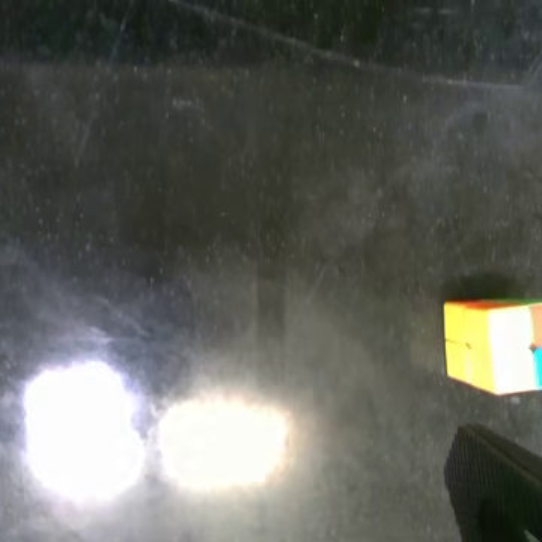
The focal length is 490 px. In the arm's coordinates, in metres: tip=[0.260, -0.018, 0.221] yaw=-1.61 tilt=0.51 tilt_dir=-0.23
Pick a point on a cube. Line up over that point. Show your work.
Cube: pixel (506, 333)
Spot straight below the gripper: (181, 324)
Error right in the image: about 0.189 m
Error up in the image: about 0.002 m
Image right, in the arm's axes = (cos(yaw), sin(yaw)) = (cos(-1.61), sin(-1.61)) = (-0.039, -0.999)
Image up, in the arm's axes = (-sin(yaw), cos(yaw)) = (0.999, -0.039)
Move = error right * image right + error up * image up = 0.189 * (-0.039, -0.999) + 0.002 * (0.999, -0.039) = (-0.005, -0.189) m
New position = tip + move = (0.260, -0.018) + (-0.005, -0.189) = (0.255, -0.207) m
Length of the move = sqrt((-0.005)^2 + (-0.189)^2) = 0.189 m
Already lined up (within 0.02 m)? 0.189 >= 0.02, so no
